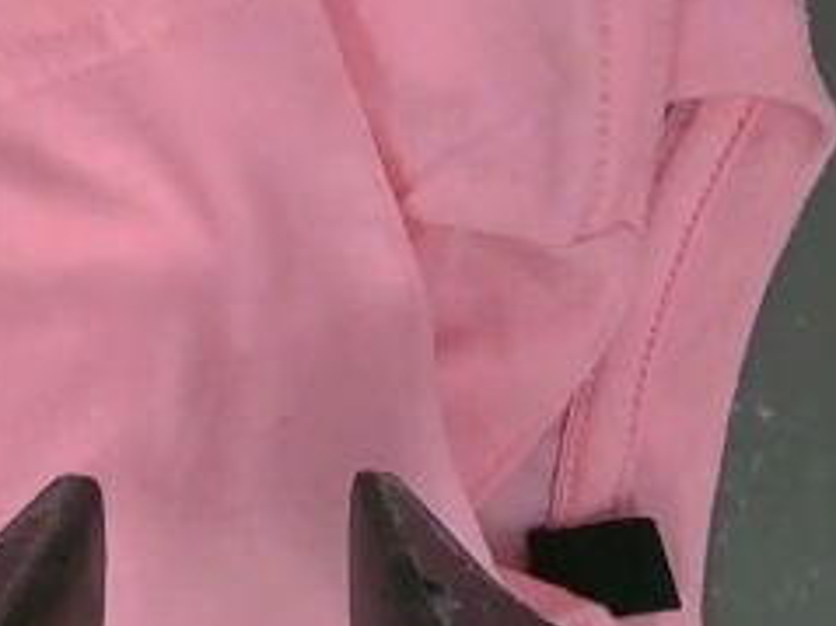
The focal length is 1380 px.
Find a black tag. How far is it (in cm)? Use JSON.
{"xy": [603, 564], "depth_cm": 19.7}
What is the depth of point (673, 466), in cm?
19.8
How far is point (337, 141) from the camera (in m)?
0.195
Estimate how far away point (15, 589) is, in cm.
10.6
